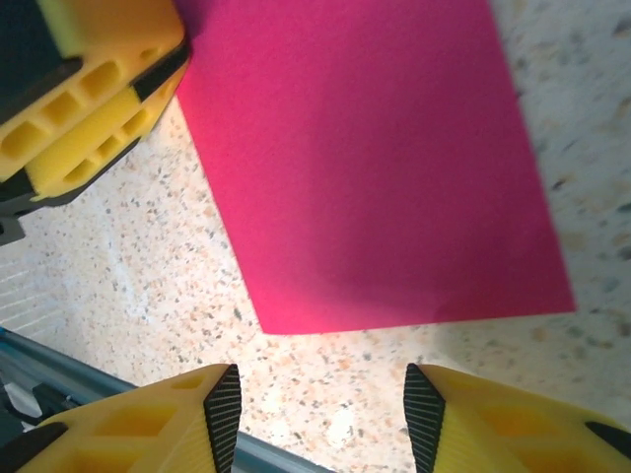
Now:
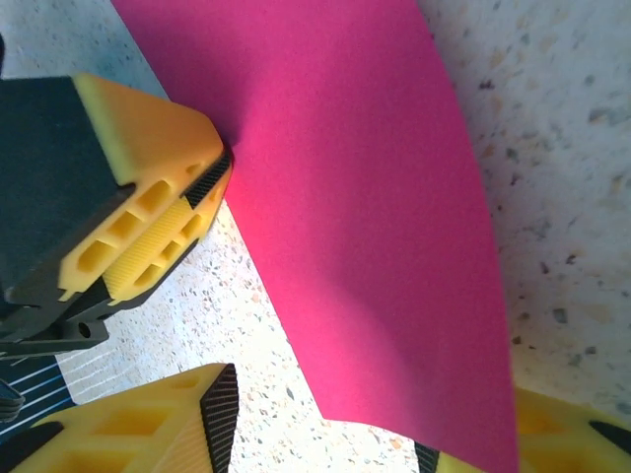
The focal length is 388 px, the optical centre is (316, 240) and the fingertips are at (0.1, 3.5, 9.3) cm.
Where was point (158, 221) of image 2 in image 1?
[100, 110]
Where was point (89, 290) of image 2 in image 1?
[9, 180]
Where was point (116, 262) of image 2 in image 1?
[46, 152]
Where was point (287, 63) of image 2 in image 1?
out of view
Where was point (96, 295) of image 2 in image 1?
[16, 187]
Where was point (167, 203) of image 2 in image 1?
[113, 90]
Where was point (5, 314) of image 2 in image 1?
out of view
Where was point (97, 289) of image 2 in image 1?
[18, 180]
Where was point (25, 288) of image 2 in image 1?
out of view
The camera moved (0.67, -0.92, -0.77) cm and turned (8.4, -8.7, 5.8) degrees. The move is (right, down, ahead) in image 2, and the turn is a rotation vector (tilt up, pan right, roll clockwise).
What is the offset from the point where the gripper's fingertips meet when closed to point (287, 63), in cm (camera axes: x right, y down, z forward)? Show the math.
Match in image 1: out of view, so can't triangulate
Estimated depth: about 10.4 cm
Right of the camera = (x - centre x) * depth / focal length = (287 - 316) * 10.4 / 388 = -0.8 cm
Down from the camera = (y - centre y) * depth / focal length = (63 - 240) * 10.4 / 388 = -4.7 cm
Offset = (right, down, depth) - fingertips = (-0.8, -4.7, 10.4) - (0.1, 3.5, 9.3) = (-0.9, -8.2, 1.1) cm
Is that point where the fingertips would close? no
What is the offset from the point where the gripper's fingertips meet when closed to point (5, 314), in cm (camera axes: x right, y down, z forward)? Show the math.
Match in image 1: out of view, so can't triangulate
Estimated depth: about 9.2 cm
Right of the camera: about -7.5 cm
Down from the camera: about 1.8 cm
Offset = (right, down, depth) - fingertips = (-7.5, 1.8, 9.2) - (0.1, 3.5, 9.3) = (-7.6, -1.7, -0.1) cm
Is that point where the fingertips would close? no
